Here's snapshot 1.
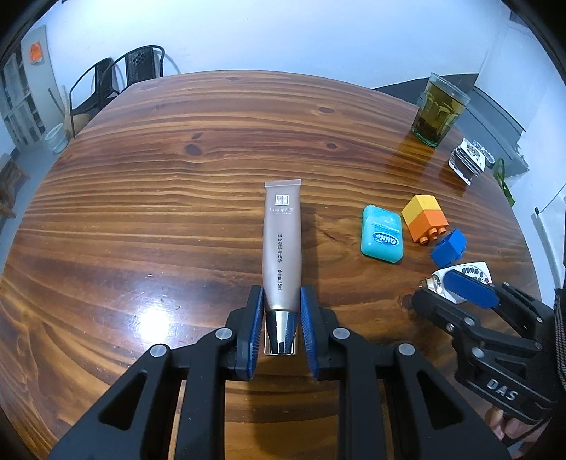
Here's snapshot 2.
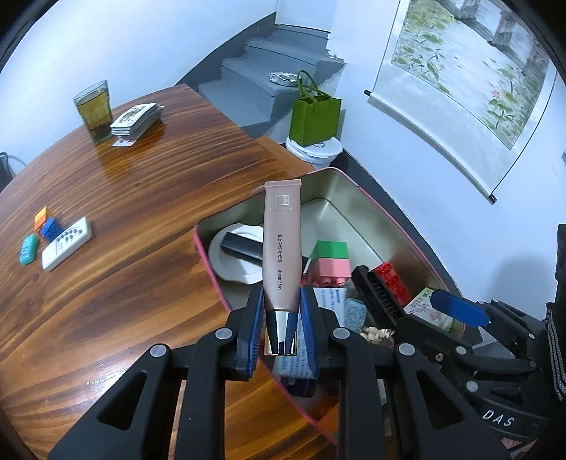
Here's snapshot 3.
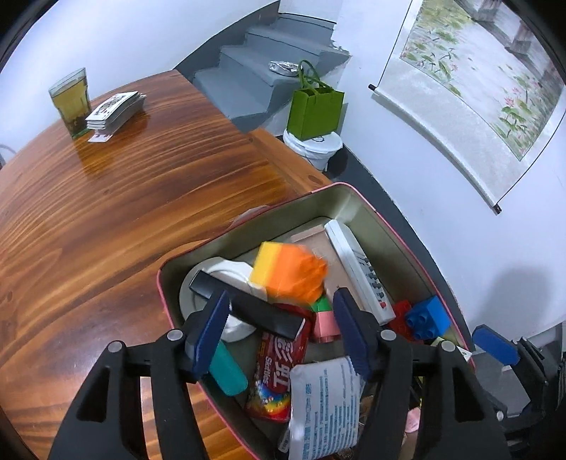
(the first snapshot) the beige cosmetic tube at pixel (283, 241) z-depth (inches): 5
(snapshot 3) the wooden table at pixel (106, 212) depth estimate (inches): 8
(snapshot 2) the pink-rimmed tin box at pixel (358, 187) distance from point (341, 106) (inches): 46
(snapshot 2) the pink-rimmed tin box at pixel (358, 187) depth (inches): 9
